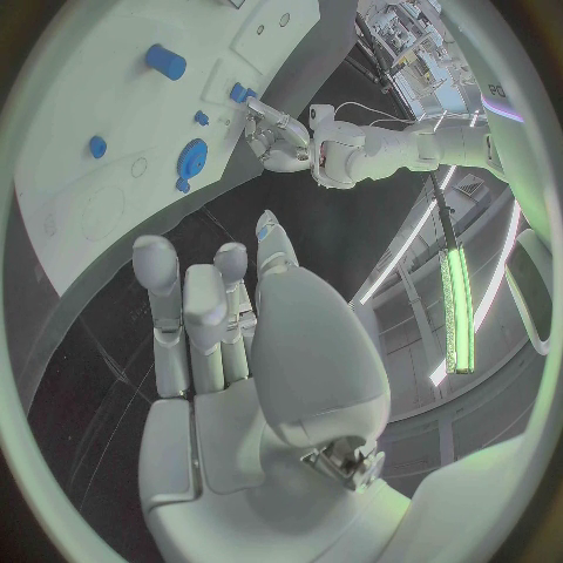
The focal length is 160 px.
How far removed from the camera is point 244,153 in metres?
0.391

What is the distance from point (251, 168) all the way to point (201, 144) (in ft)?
1.230

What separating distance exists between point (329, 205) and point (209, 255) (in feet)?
2.781

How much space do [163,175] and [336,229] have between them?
114.4cm

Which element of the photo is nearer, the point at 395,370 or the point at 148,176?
the point at 148,176

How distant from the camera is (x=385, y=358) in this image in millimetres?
2241

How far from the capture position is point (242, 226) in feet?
3.176

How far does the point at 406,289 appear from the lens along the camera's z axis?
2.013 meters

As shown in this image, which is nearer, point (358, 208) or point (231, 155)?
point (231, 155)

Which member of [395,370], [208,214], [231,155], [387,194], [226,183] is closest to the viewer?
[231,155]

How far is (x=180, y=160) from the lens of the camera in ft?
0.609

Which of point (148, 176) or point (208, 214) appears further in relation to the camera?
point (208, 214)

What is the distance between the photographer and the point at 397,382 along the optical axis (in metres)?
1.913

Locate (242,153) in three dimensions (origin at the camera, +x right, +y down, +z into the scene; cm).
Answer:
(-9.5, -28.6, 38.0)

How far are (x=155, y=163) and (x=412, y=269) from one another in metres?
3.442

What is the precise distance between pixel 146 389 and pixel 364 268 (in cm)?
155.1

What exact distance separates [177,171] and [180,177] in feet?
0.051

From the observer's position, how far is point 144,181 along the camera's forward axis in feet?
0.491

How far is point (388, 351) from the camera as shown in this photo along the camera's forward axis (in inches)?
89.43

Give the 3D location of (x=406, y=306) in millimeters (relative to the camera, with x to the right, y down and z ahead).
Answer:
(2286, 362, 2212)

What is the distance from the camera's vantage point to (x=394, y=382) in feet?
6.352

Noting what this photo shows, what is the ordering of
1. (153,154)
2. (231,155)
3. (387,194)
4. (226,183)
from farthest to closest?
(387,194) > (226,183) > (231,155) > (153,154)

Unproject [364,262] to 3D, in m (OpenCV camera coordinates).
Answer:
(0.733, -0.127, 1.198)
